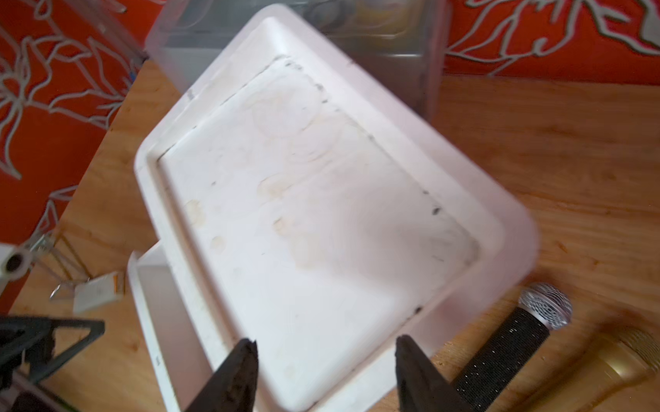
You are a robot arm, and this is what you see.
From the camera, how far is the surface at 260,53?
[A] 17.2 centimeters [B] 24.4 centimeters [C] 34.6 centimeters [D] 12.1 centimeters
[B]
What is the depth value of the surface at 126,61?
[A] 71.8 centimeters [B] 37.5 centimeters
[A]
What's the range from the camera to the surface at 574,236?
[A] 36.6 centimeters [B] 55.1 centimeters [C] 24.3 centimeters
[A]
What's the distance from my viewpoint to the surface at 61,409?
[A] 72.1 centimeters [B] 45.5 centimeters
[B]
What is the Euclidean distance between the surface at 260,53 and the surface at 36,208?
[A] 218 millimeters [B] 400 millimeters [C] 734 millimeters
[C]
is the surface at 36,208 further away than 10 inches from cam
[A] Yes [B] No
[A]
